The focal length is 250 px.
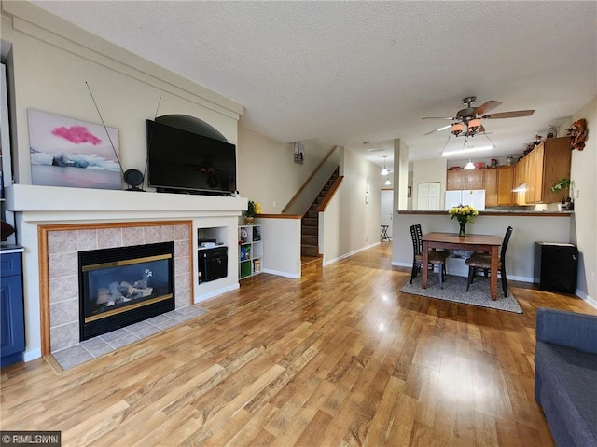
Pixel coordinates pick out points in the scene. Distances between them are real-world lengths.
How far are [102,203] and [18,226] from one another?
0.56m

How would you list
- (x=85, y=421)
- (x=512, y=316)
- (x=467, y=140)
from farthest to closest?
(x=467, y=140) → (x=512, y=316) → (x=85, y=421)

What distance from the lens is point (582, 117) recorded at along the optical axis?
11.8 feet

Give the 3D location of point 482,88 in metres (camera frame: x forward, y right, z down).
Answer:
(3.06, 2.23, -1.64)

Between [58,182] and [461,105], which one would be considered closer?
[58,182]

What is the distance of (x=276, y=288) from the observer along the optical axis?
3.88 meters

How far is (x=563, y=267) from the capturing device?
3.68m

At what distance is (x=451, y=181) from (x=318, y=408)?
24.8 ft

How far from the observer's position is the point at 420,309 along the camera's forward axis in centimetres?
310

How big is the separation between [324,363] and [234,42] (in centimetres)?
286

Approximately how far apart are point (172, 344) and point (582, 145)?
18.7ft

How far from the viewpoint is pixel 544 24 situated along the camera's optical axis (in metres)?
2.01

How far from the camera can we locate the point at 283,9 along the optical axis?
6.21 ft

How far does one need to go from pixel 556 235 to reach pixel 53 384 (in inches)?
253

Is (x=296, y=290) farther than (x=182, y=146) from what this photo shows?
Yes

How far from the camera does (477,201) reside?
22.5 ft

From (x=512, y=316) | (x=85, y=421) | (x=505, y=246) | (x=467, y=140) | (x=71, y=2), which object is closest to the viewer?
(x=85, y=421)

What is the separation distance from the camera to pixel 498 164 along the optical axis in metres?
7.06

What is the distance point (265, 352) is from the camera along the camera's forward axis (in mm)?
2156

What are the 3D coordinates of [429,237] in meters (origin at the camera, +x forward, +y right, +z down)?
(3.98, 2.06, 0.23)

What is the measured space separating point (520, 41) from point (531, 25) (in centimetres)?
20

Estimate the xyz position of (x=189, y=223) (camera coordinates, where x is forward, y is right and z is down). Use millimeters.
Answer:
(3141, -1347, -6)

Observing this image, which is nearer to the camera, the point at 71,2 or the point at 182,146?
the point at 71,2
